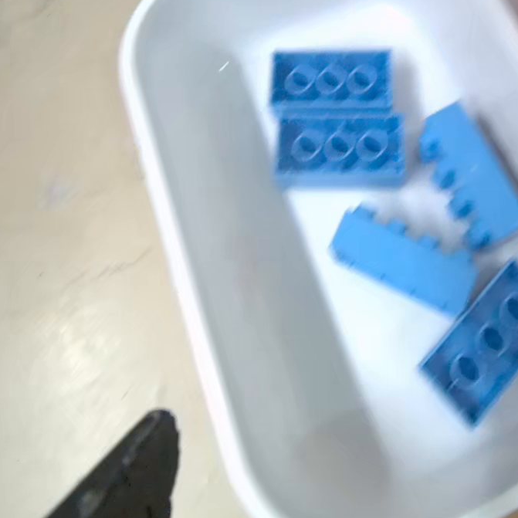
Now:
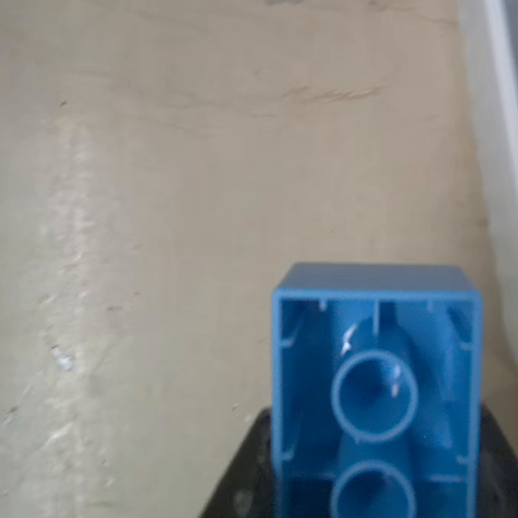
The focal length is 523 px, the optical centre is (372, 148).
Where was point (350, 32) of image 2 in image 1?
[117, 209]
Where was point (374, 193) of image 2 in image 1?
[158, 346]
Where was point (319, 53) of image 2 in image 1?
[93, 237]
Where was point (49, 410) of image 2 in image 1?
out of view
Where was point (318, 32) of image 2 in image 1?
[89, 219]
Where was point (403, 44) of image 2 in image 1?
hidden
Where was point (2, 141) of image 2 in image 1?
out of view
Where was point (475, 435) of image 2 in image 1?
on the gripper
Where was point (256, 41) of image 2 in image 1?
[37, 247]
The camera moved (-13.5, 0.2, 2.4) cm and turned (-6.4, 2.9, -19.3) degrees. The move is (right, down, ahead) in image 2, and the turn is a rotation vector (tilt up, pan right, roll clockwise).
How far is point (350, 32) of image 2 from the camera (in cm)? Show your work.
Match in image 1: (117, 209)
Lens distortion: small, but non-square pixels can throw off triangulation
Depth by eye ≈ 24.2 cm
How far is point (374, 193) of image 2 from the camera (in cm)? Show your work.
Match in image 1: (158, 346)
Lens distortion: small, but non-square pixels can throw off triangulation
Depth by eye ≈ 22.6 cm
